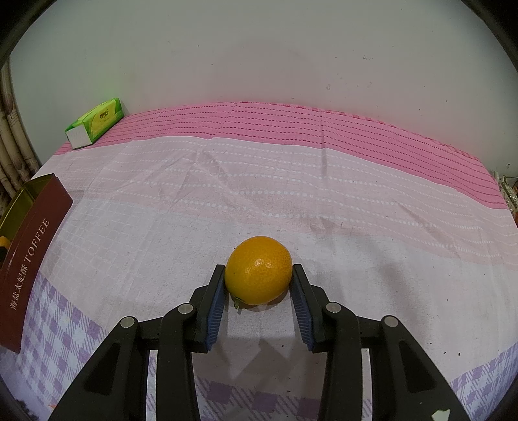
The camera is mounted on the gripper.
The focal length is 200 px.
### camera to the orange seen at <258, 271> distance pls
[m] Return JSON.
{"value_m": 0.097}

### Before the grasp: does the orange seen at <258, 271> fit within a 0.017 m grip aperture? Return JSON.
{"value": false}

